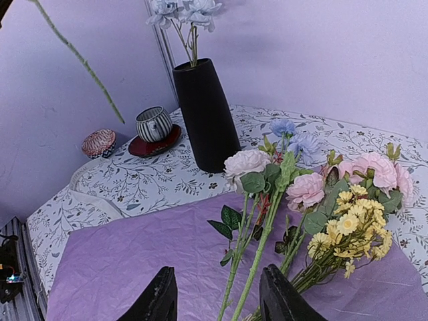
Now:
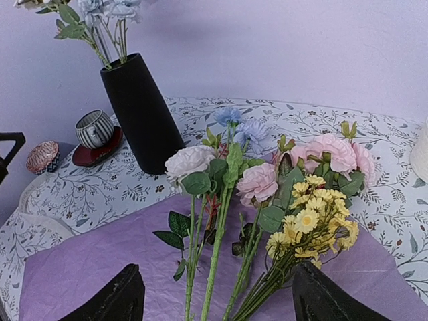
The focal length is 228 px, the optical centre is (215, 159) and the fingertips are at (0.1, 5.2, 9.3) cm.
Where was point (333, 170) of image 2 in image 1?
[375, 186]
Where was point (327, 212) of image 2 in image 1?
[366, 220]
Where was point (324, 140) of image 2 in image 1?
[370, 157]
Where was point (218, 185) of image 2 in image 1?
[271, 187]
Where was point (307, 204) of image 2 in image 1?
[350, 210]
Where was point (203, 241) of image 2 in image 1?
[251, 235]
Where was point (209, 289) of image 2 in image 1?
[250, 278]
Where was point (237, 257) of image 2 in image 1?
[278, 255]
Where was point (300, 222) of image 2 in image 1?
[342, 225]
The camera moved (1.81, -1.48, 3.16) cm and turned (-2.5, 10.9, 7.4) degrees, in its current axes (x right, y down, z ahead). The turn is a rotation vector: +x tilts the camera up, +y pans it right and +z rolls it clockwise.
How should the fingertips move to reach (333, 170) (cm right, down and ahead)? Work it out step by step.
Same point in image 1: (375, 186)
Lens distortion: too large to triangulate
Depth by eye ≈ 26.5 cm
Right of the camera ≈ 15.2 cm
Down from the camera ≈ 1.5 cm
From the fingertips = (right, down, depth) − fingertips = (15.2, 1.5, 26.5) − (0.1, 5.2, 9.3) = (15.1, -3.7, 17.2) cm
If I closed now, would that point be between the fingertips? no
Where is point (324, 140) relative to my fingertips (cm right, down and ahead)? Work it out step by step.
Same point in image 1: (370, 157)
Lens distortion: too large to triangulate
Depth by eye ≈ 27.0 cm
Right of the camera ≈ 14.1 cm
Down from the camera ≈ -2.5 cm
From the fingertips = (right, down, depth) − fingertips = (14.1, -2.5, 27.0) − (0.1, 5.2, 9.3) = (14.0, -7.7, 17.7) cm
If I closed now, would that point be between the fingertips? no
